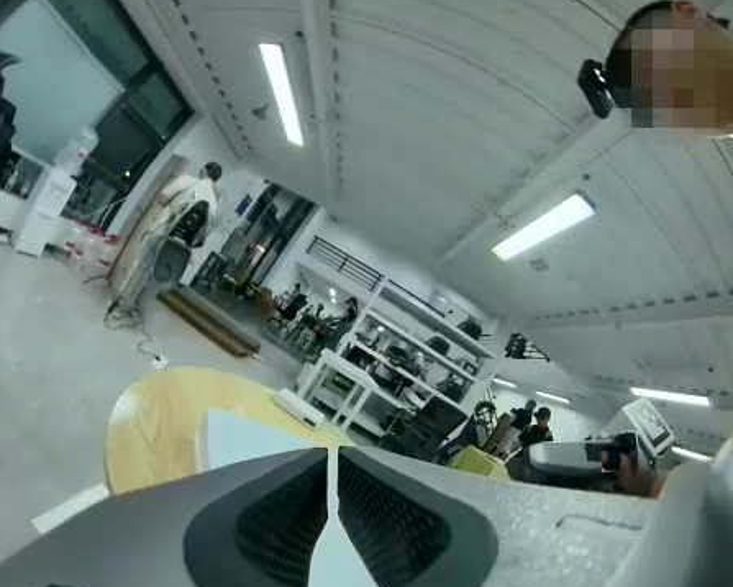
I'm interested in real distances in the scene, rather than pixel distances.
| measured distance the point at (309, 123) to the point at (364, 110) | 0.95 metres |
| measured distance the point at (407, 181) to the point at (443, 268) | 1.77 metres |
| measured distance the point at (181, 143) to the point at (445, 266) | 4.89 metres |
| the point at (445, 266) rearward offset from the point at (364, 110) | 1.94 metres |
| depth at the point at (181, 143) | 3.00 metres |
